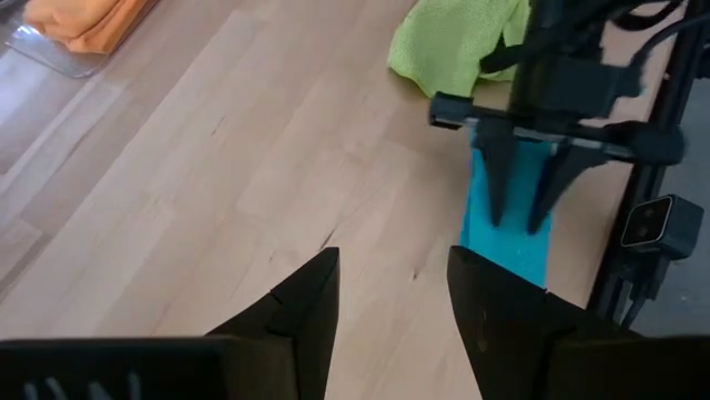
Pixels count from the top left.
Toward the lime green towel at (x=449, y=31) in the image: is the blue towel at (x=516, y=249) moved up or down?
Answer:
up
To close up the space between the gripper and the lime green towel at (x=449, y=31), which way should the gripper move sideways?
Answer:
right
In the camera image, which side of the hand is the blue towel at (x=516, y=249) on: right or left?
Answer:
right
